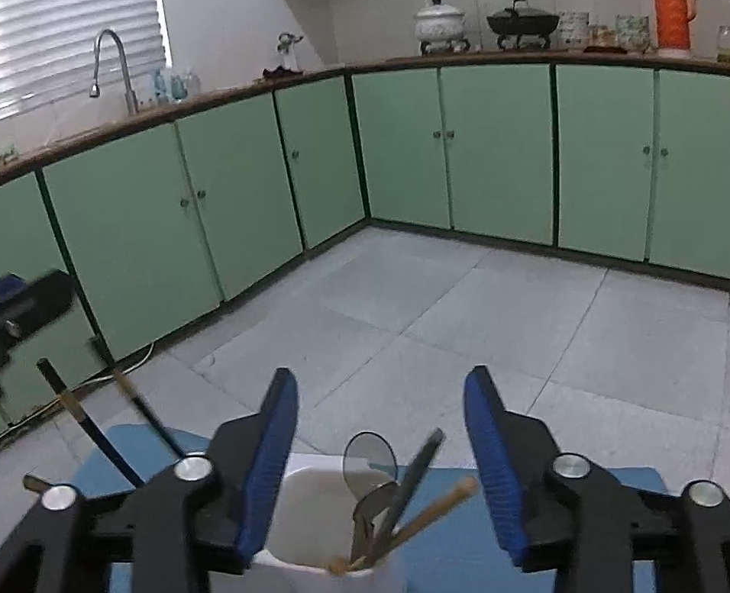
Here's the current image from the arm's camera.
**Question:** Find the depth of the spoon seen at column 369, row 460. Use mm.
**Answer:** About 247 millimeters from the camera.

**Question:** If you measured straight from pixel column 711, row 587 to the spoon seen at column 369, row 460 with a ruler, what would you get? Use mm.
**Answer:** Just about 211 millimeters.

**Question:** Say the depth of the dark-handled utensil seen at column 419, row 472. Use mm.
**Answer:** About 158 millimeters.

**Question:** What distance is the wooden chopstick seen at column 434, row 510 from the camera at? Use mm.
**Answer:** Roughly 161 millimeters from the viewpoint.

